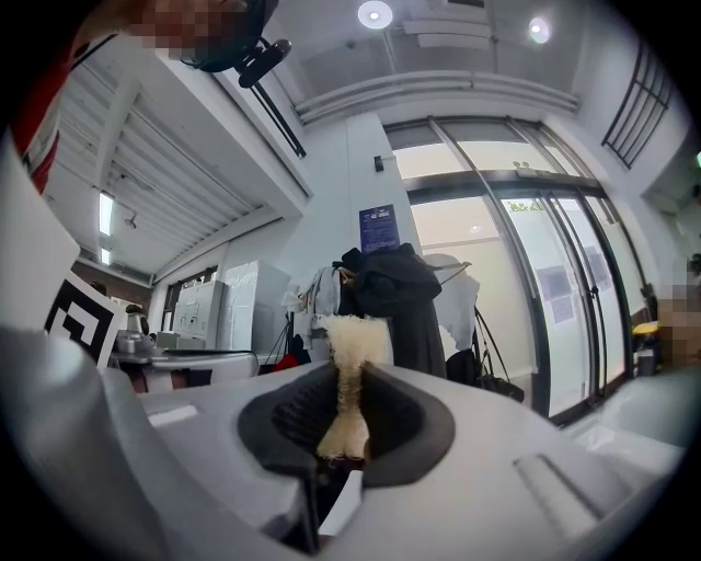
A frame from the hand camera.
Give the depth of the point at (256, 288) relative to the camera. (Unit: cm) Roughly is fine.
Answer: Estimated at 105 cm.
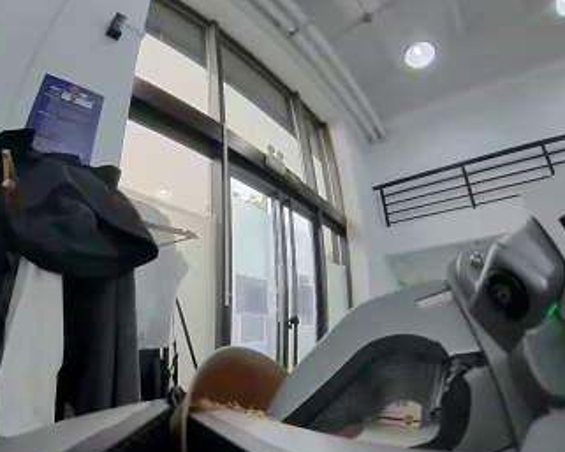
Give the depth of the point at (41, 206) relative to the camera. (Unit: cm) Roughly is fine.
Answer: Estimated at 38 cm.
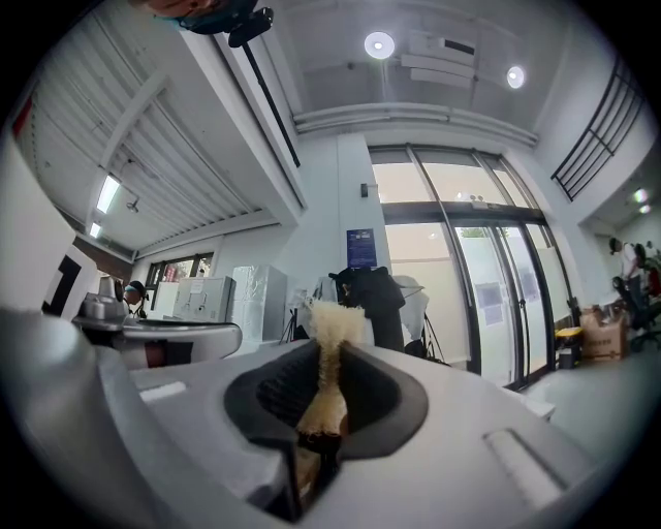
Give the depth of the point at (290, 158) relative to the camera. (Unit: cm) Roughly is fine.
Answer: Estimated at 151 cm.
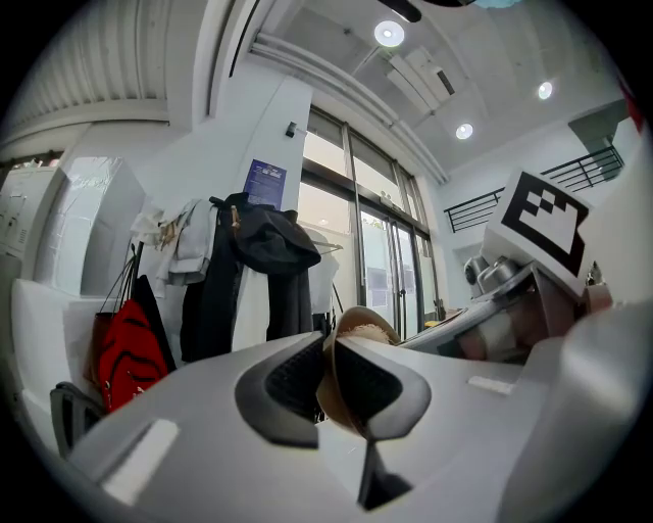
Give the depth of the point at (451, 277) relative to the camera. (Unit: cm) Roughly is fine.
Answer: Estimated at 335 cm.
